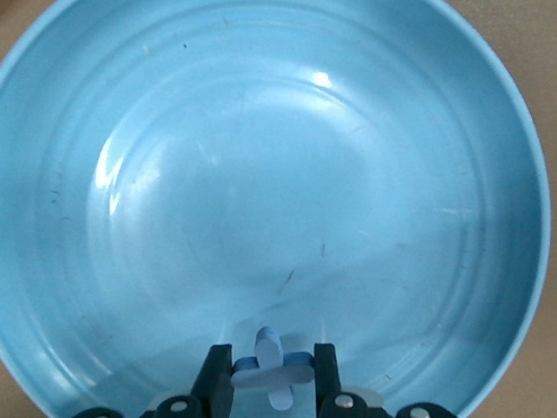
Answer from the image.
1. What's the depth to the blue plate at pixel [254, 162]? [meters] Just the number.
0.164
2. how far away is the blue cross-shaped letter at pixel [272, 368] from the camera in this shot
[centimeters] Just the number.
15.0
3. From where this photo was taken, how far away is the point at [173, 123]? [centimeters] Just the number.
16.2
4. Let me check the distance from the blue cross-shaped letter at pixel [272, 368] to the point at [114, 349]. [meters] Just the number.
0.068
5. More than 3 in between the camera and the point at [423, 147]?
Yes.
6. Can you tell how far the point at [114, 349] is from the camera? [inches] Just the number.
6.9
